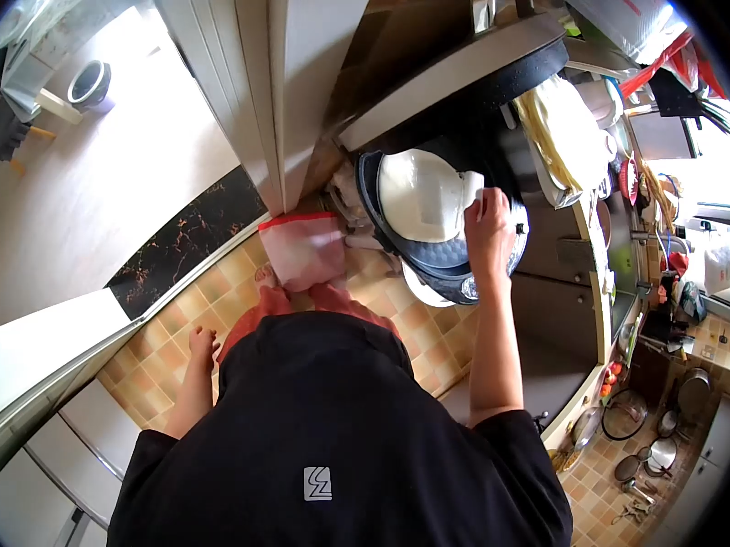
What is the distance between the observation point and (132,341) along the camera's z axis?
1024 mm

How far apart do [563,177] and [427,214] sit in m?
0.276

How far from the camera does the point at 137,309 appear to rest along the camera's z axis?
1030mm

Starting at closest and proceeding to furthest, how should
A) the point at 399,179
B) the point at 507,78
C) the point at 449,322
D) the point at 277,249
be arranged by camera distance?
the point at 507,78 → the point at 399,179 → the point at 277,249 → the point at 449,322

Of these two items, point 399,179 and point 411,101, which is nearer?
point 411,101

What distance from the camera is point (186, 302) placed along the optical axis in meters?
1.120

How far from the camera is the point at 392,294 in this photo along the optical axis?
1.415 metres

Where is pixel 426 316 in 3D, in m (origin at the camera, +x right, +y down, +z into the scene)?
(0.344, 0.238, 1.527)

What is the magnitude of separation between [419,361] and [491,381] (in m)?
1.221

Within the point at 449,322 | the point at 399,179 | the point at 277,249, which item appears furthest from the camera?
the point at 449,322

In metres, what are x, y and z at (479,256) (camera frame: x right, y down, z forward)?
(0.168, -0.026, 0.389)

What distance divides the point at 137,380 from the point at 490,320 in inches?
64.43

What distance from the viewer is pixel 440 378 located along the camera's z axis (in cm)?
162.1

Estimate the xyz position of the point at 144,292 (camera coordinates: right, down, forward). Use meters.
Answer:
(-1.052, 0.088, 1.042)

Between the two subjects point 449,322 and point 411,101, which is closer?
point 411,101

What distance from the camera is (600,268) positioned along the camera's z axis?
2.687 feet

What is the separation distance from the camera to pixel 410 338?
1.508m

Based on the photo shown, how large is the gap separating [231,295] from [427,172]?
1039mm

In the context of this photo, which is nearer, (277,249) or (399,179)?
(399,179)

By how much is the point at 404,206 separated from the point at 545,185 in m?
0.299

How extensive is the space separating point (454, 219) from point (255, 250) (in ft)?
3.095

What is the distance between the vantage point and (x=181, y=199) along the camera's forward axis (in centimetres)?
106.9

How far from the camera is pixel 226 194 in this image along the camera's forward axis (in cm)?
117.5
